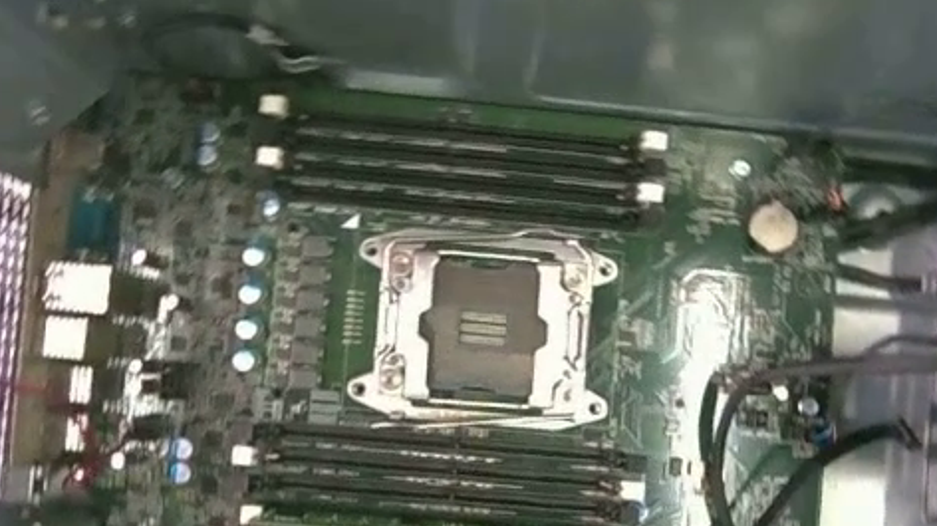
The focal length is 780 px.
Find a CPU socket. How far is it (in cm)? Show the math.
Pixel: (483, 320)
Edges: (378, 325), (588, 333)
Apparent size = sqrt((588 - 378)**2 + (333 - 325)**2) = 210 px
Physical size ~ 8.3 cm
Distance = focal length * physical size / apparent size = 780 * 8.3 / 210 = 30.8 cm
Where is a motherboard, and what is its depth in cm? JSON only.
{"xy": [403, 399], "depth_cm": 30.9}
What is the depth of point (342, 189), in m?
0.31
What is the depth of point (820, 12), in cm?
20.9
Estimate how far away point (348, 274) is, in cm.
31.3
